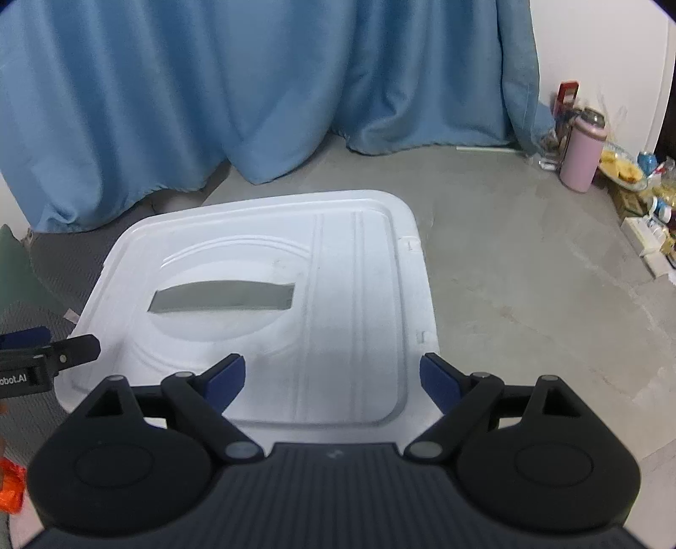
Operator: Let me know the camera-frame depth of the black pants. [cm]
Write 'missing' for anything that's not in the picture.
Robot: missing
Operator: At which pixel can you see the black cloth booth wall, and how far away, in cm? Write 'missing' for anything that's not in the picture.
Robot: missing
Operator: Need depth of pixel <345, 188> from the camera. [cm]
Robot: 59.8 centimeters.
